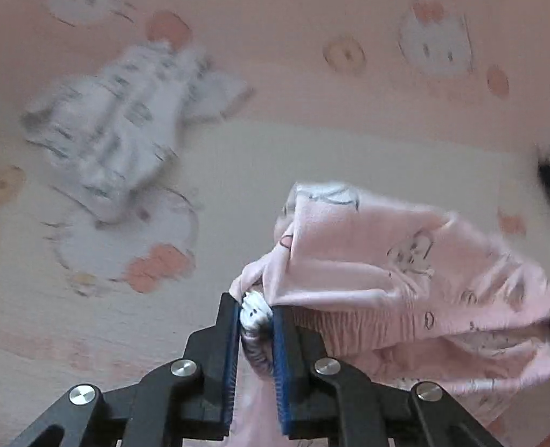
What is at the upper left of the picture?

It is a crumpled white piece of cloth with a grey pattern.

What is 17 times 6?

17 times 6 is 102.

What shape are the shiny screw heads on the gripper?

The screw heads are round.

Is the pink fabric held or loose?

Held in the gripper

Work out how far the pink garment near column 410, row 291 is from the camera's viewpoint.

0.126 m

